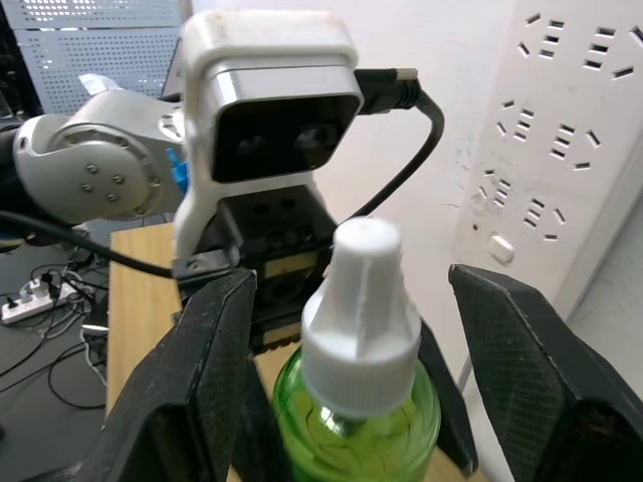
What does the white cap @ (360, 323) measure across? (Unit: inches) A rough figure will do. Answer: 1 inch
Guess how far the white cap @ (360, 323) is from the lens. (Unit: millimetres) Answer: 82 millimetres
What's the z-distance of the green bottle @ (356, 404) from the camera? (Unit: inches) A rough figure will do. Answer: 4 inches
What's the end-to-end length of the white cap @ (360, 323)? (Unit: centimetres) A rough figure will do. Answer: 4 centimetres
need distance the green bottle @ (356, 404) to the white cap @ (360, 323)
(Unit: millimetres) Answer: 21 millimetres
